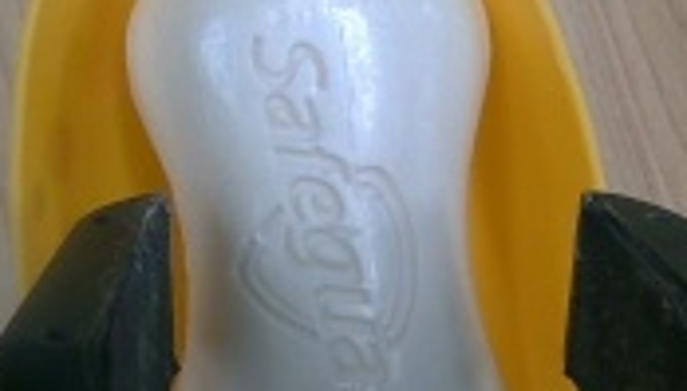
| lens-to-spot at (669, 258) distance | 81 millimetres |
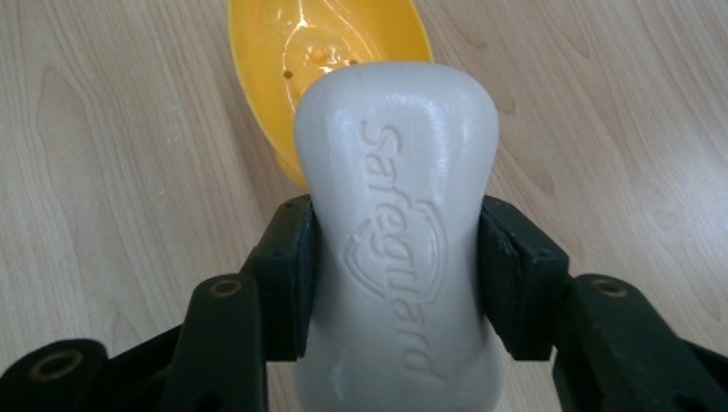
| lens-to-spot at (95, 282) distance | 168 millimetres |
